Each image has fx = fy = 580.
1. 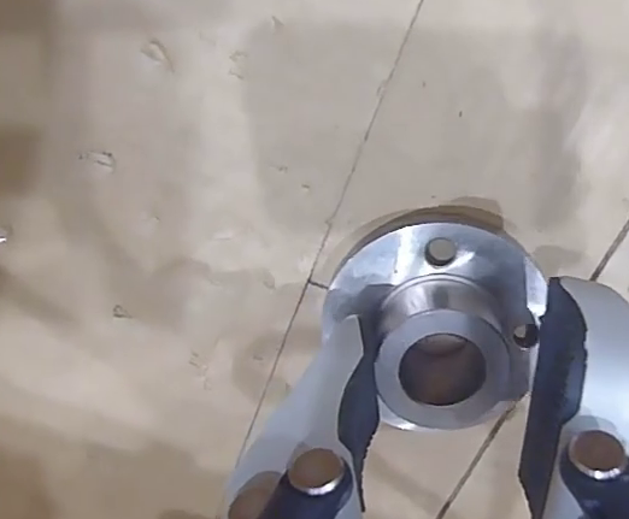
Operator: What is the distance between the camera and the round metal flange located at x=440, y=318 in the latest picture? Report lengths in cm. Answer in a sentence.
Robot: Measured from the camera, the round metal flange located at x=440, y=318 in the latest picture is 11.7 cm away.
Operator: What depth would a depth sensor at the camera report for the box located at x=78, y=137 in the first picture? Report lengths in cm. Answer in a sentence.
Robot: The photo places the box located at x=78, y=137 in the first picture at a depth of 13.4 cm.
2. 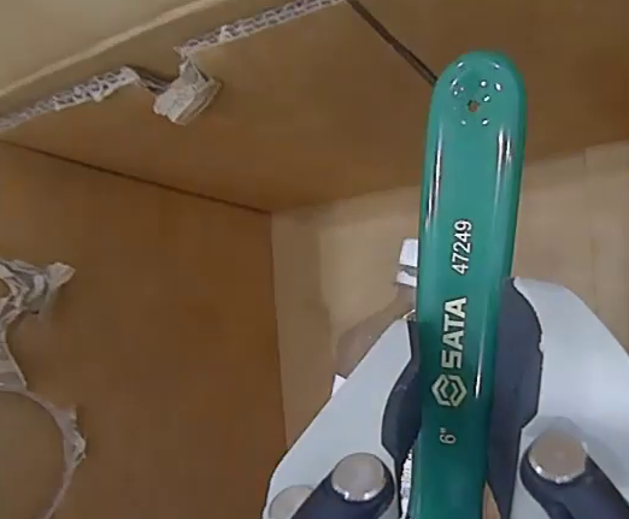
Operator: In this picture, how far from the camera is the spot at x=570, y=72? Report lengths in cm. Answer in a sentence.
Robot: Along the camera's viewing axis, the spot at x=570, y=72 is 18.3 cm out.
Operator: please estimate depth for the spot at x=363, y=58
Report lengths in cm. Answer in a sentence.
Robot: From the lens, the spot at x=363, y=58 is about 18.0 cm away.
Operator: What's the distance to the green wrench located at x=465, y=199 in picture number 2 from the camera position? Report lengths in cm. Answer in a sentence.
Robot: The green wrench located at x=465, y=199 in picture number 2 lies at roughly 11.5 cm from the camera.
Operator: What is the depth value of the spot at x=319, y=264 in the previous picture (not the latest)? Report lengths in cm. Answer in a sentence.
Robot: The spot at x=319, y=264 in the previous picture (not the latest) lies at roughly 13.6 cm from the camera.
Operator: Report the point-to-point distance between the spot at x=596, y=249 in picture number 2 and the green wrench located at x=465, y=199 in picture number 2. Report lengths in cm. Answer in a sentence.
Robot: The segment joining the spot at x=596, y=249 in picture number 2 and the green wrench located at x=465, y=199 in picture number 2 has a length of 15.9 cm.
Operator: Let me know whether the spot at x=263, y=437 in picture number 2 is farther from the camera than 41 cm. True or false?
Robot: False
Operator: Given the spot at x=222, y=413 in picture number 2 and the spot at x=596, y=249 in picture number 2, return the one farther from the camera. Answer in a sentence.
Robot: Between the spot at x=222, y=413 in picture number 2 and the spot at x=596, y=249 in picture number 2, the more distant from the lens is the spot at x=222, y=413 in picture number 2.
